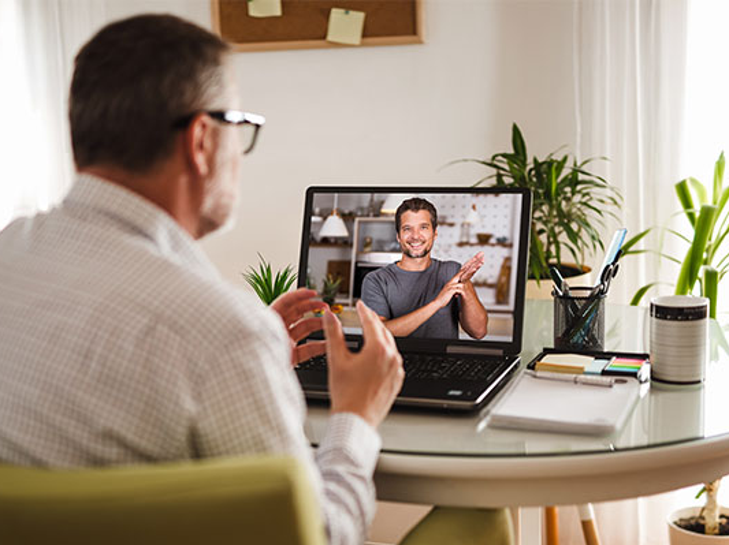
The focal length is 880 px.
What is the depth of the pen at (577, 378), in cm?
129.0
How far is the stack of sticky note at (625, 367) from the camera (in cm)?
134.0
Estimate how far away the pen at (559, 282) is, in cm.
154.2
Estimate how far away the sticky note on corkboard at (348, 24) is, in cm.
278.7
